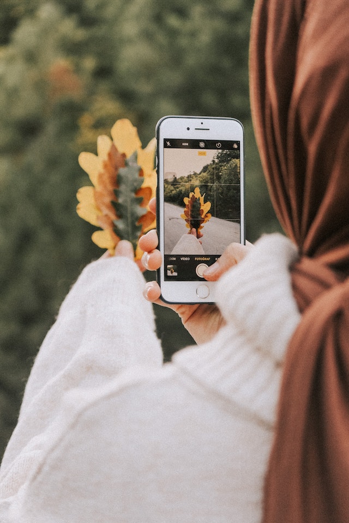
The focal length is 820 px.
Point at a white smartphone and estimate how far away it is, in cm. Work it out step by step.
Pixel: (197, 201)
Edge pixels: (187, 302), (205, 117)
Span in the image = sqrt((205 - 187)^2 + (302 - 117)^2) = 186 px
True span ≈ 14.3 cm
Distance = focal length * true span / span in the image = 820 * 14.3 / 186 = 63.0 cm
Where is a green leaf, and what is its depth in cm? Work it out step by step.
Pixel: (128, 201)
Edge pixels: (132, 154), (134, 248)
Span in the image = sqrt((134 - 132)^2 + (248 - 154)^2) = 94 px
True span ≈ 7.4 cm
Distance = focal length * true span / span in the image = 820 * 7.4 / 94 = 64.6 cm
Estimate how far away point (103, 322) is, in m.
0.553
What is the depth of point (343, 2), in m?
0.422
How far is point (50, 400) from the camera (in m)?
0.565
